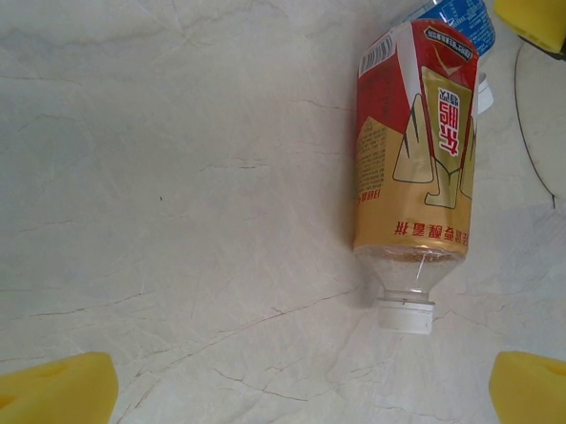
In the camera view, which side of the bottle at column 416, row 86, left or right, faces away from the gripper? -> right
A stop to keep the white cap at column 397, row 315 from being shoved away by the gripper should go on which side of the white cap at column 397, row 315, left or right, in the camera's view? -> right
